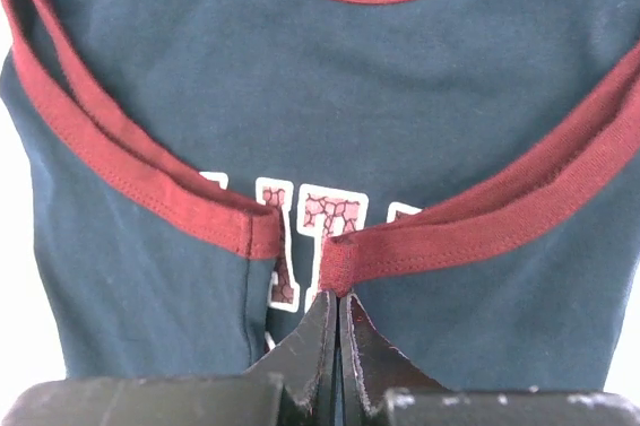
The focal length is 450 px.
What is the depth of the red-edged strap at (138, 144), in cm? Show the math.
True span ≈ 14.3 cm
Edge pixels: (5, 10), (251, 258)
Span in the image = √((251 − 5)² + (258 − 10)²) = 349 px
Distance = focal length × true span / span in the image = 450 × 14.3 / 349 = 18.4 cm
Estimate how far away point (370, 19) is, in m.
0.165
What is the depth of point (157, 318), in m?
0.209
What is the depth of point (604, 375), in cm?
17.8
